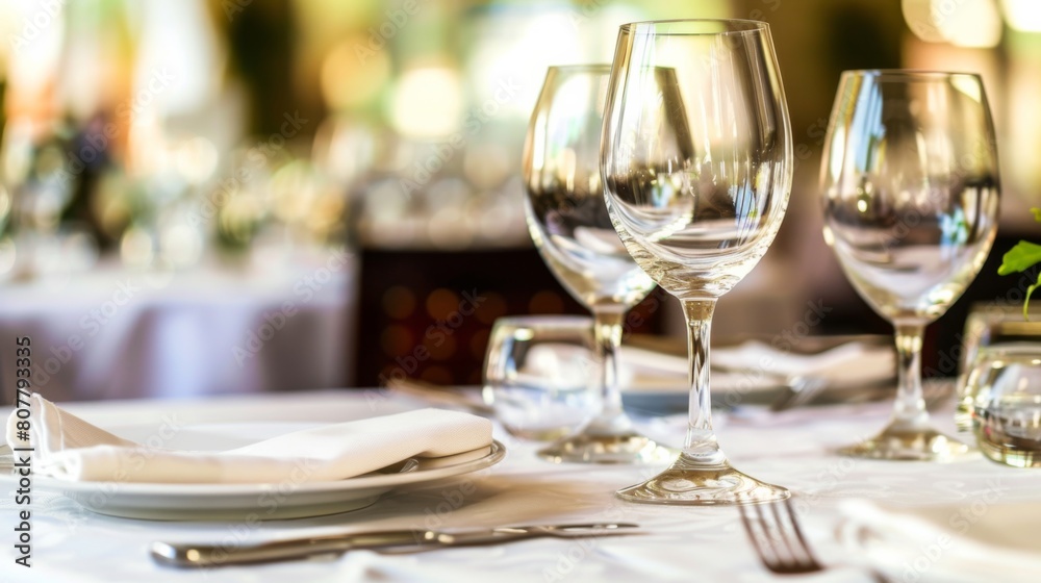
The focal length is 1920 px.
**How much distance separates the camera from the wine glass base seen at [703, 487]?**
About 853 millimeters.

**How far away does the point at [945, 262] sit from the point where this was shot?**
About 997 millimeters.

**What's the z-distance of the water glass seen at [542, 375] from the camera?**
About 1091 millimeters.

